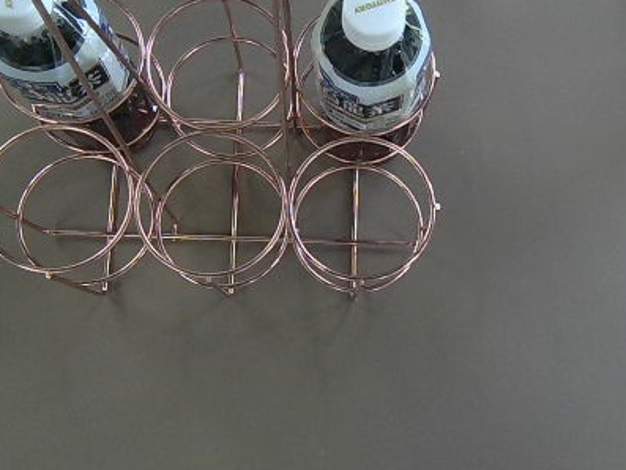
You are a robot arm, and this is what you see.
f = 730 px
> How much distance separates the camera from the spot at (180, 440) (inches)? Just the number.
20.1
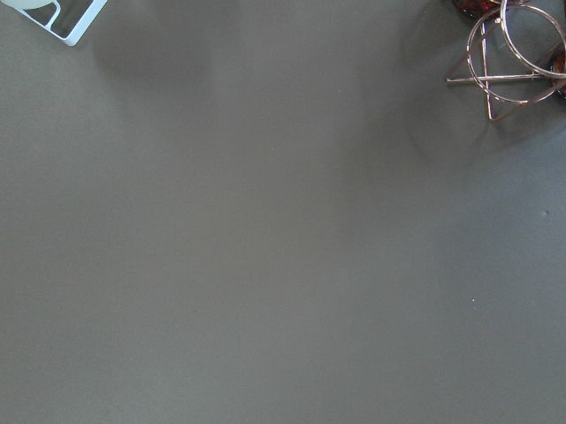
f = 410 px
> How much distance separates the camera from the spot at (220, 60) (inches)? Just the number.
16.0
